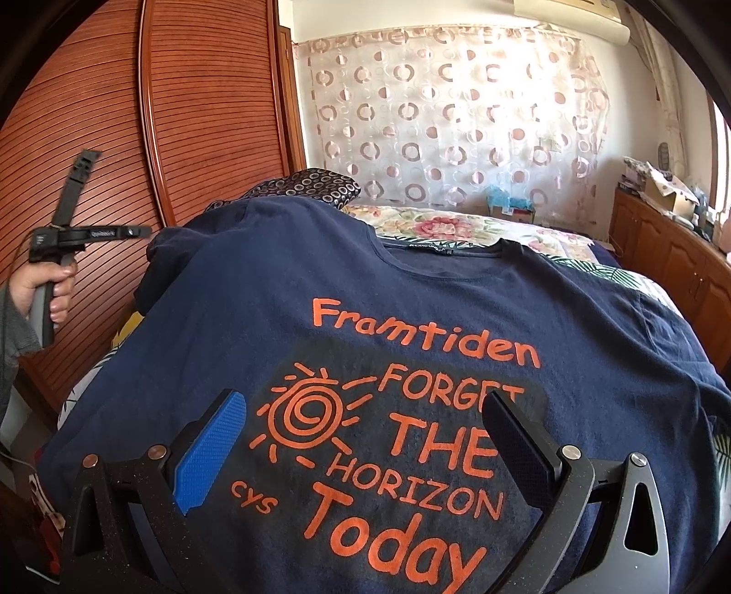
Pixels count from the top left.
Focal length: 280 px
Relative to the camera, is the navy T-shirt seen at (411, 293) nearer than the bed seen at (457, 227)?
Yes.
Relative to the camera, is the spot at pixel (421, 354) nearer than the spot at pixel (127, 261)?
Yes.
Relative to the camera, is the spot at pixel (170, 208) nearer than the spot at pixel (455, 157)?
Yes.
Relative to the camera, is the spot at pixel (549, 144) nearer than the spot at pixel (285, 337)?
No.
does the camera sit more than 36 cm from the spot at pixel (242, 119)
Yes.
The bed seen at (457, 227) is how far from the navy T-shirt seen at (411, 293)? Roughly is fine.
96 cm.
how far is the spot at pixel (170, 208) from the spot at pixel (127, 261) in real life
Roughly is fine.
22 cm.
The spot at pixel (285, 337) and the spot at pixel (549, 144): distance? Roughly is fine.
196 cm.
